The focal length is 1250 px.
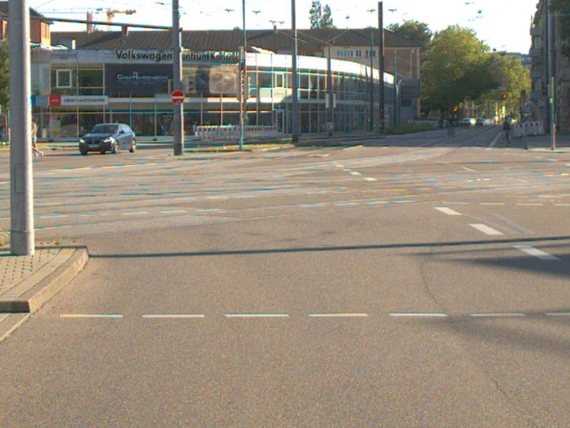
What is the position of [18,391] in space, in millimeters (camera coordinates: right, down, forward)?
(-1545, 975, 7281)

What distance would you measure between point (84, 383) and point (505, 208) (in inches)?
610

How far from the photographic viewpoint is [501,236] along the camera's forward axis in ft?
58.7

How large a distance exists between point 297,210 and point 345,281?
8.66 metres

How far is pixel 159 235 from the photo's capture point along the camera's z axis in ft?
56.6

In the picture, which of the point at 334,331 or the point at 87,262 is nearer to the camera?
the point at 334,331

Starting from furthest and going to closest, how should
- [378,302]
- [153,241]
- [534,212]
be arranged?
[534,212], [153,241], [378,302]

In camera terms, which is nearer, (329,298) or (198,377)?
(198,377)

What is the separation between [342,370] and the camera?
8.09m

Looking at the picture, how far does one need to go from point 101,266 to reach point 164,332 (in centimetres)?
426

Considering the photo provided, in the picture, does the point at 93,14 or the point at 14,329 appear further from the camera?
the point at 93,14

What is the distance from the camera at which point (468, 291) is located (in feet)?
40.2

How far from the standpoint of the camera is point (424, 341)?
929 centimetres

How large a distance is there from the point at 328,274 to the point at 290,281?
79 centimetres

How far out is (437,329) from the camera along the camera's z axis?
32.4 feet

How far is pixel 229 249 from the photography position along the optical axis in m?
15.6

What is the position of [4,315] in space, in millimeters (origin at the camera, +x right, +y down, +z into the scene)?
(-2242, 766, 9993)

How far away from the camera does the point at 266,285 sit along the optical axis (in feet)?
40.5

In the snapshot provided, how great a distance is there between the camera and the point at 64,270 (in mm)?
12214

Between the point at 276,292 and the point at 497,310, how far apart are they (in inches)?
82.5

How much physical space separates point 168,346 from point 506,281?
207 inches

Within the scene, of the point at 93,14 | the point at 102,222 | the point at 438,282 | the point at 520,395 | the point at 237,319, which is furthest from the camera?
the point at 93,14

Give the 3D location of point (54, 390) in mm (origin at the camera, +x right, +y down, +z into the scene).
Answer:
(-1349, 983, 7368)
